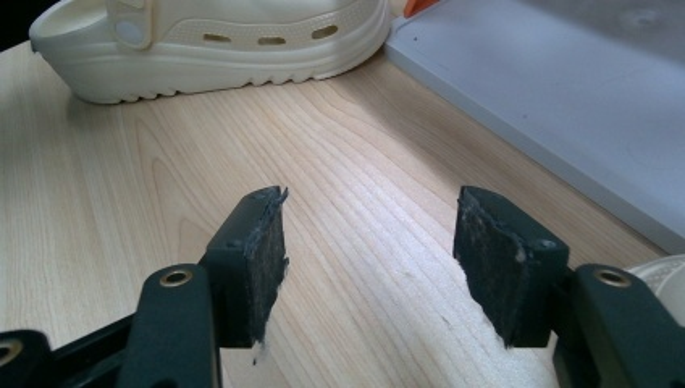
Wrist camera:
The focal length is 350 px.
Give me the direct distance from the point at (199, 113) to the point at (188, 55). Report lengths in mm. 41 millimetres
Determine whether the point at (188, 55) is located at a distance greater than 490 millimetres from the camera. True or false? false
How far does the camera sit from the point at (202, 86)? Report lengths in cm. 26.4 centimetres
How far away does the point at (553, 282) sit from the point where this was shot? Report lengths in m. 0.070 metres
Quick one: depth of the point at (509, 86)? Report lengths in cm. 21.0 centimetres
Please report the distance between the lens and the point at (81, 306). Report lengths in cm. 18.3 centimetres
